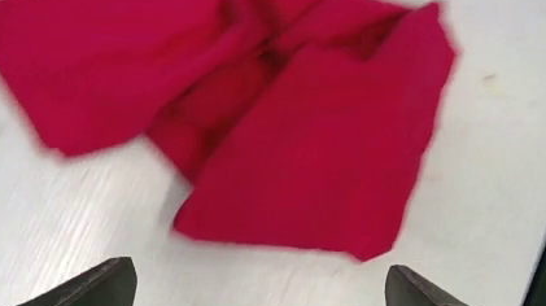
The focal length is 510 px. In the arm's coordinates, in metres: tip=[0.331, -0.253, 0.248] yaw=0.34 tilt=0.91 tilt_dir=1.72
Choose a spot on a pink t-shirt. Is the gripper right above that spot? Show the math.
Pink t-shirt: pixel (240, 94)
Going straight down, the gripper lands at: (200, 240)
Offset right in the image ≈ 0.026 m
Offset up in the image ≈ 0.103 m
Image right, in the arm's axes = (cos(yaw), sin(yaw)) = (cos(0.34), sin(0.34)) = (0.943, 0.333)
Image up, in the arm's axes = (-sin(yaw), cos(yaw)) = (-0.333, 0.943)
Move = offset right * image right + offset up * image up = 0.026 * (0.943, 0.333) + 0.103 * (-0.333, 0.943) = (-0.010, 0.106) m
Target = tip + move = (0.331, -0.253) + (-0.010, 0.106) = (0.321, -0.147) m
Distance to move = sqrt((-0.010)^2 + 0.106^2) = 0.106 m
Lined up (within 0.02 m)? 0.106 >= 0.02, so no
